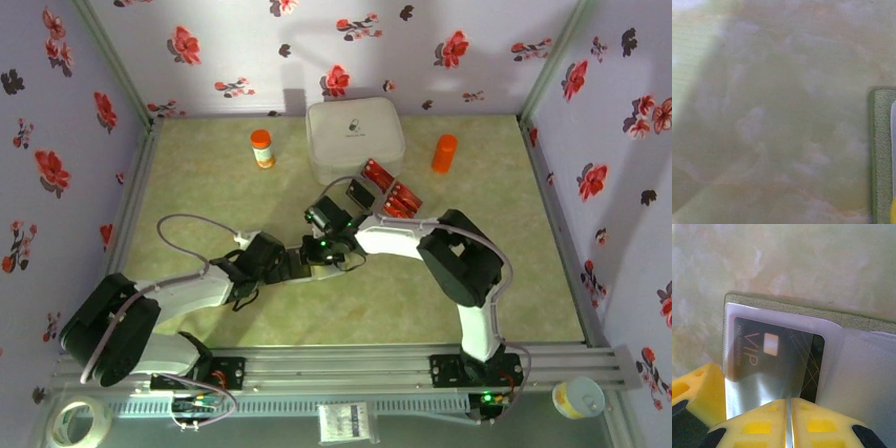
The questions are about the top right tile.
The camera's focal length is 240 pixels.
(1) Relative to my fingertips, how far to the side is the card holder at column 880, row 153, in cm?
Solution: Right 4.8 cm.
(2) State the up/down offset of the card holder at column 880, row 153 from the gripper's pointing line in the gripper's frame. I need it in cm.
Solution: Up 0.7 cm.
